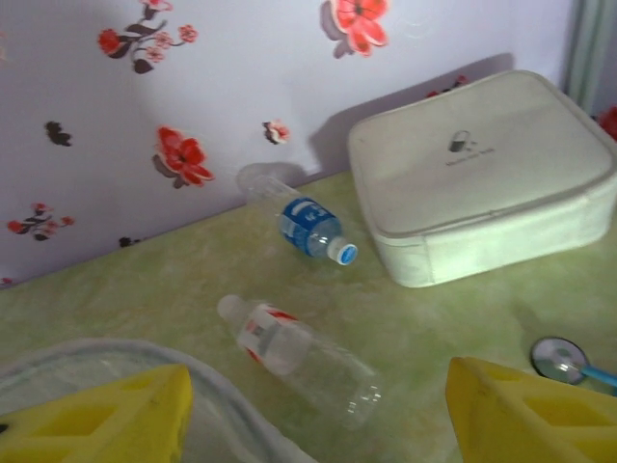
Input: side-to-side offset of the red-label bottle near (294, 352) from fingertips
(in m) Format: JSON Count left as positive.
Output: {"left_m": 0.020}
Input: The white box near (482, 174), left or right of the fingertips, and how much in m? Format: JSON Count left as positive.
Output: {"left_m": -0.179}
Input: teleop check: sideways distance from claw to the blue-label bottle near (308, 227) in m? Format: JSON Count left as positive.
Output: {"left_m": 0.005}
